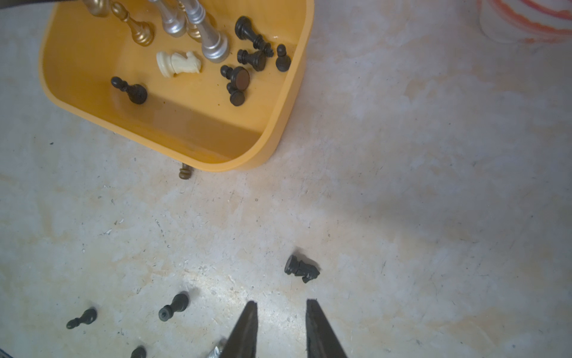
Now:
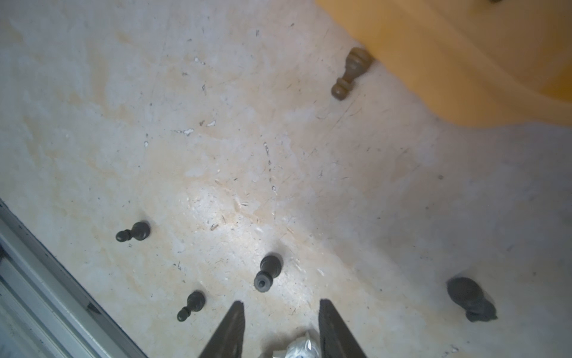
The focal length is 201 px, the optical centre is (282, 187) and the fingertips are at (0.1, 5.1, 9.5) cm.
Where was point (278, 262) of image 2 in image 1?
[185, 296]
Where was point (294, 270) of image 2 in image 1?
[197, 298]
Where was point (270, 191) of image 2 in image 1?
[167, 249]
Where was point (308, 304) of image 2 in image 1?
[214, 320]
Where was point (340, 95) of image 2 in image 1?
[185, 177]
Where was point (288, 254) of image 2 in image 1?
[190, 288]
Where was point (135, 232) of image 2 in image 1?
[83, 318]
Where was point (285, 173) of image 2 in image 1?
[172, 233]
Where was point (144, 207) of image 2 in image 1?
[89, 296]
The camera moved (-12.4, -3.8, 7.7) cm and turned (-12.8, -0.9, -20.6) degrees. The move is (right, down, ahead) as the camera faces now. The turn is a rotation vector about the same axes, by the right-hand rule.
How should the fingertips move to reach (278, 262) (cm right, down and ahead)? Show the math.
In image 1: (185, 296)
Lens distortion: small
Corrected for the turn = (185, 296) rotated by (12.8, 0.9, 20.6) degrees = (173, 208)
Shift in x = 173 − 278 = -105 px
Pixels from centre = 173 − 282 = -109 px
Depth = (focal length × move right − pixels from centre × move ahead) ÷ shift = (201 × (-12.4) − (-109) × 7.7) ÷ (-105) = (-2492.4 − (-839.3)) ÷ (-105) = -1653.1 ÷ (-105) = 15.7 cm
Right of the camera ≈ -0.3 cm
Down from the camera ≈ 5.5 cm
Offset = (right, down, depth) − fingertips = (-0.3, 5.5, 15.7) − (0.1, 5.1, 9.5) = (-0.4, 0.4, 6.2) cm
Between the fingers? no
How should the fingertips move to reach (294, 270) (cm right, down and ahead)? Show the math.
In image 1: (197, 298)
Lens distortion: small
Corrected for the turn = (197, 298) rotated by (12.8, 0.9, 20.6) degrees = (183, 213)
Shift in x = 183 − 294 = -111 px
Pixels from centre = 183 − 282 = -99 px
Depth = (focal length × move right − pixels from centre × move ahead) ÷ shift = (201 × (-12.4) − (-99) × 7.7) ÷ (-111) = (-2492.4 − (-762.3)) ÷ (-111) = -1730.1 ÷ (-111) = 15.6 cm
Right of the camera ≈ 0.9 cm
Down from the camera ≈ 6.0 cm
Offset = (right, down, depth) − fingertips = (0.9, 6.0, 15.6) − (0.1, 5.1, 9.5) = (0.8, 0.9, 6.1) cm
Between the fingers? no
